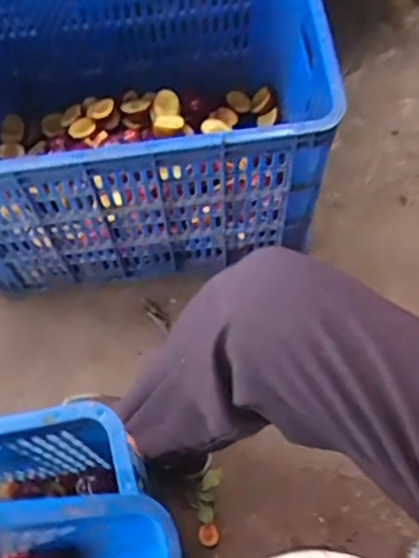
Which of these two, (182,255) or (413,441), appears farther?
(182,255)

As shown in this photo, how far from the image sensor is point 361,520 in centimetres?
76.0

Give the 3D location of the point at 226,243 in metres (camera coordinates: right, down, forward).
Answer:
(0.025, -0.052, 0.890)

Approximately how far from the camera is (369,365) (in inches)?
16.56

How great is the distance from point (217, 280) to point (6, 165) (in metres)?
0.348

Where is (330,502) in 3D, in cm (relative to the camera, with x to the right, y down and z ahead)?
(17.2, 31.6, 77.2)

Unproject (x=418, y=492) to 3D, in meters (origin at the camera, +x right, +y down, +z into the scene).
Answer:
(0.157, 0.160, 0.410)

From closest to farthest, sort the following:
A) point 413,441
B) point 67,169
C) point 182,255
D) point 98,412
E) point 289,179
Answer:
point 413,441, point 98,412, point 67,169, point 289,179, point 182,255

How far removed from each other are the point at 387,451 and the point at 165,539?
7.36 inches

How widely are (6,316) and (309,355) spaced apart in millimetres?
658

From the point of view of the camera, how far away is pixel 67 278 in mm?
926

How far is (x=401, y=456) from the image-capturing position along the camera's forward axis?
414 mm

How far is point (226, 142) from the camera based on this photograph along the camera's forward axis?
0.675 m

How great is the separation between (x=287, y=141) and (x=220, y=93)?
0.466m

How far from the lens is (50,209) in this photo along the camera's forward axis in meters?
0.771

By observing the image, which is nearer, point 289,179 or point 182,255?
point 289,179

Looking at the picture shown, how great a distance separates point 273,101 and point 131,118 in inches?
10.10

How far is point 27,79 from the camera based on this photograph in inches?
40.11

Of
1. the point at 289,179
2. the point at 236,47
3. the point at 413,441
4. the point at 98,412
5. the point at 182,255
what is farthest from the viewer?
the point at 236,47

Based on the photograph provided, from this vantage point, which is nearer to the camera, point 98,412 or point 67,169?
point 98,412

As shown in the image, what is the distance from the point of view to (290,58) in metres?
0.955

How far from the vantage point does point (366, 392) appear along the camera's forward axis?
1.371ft

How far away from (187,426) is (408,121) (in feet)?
2.316
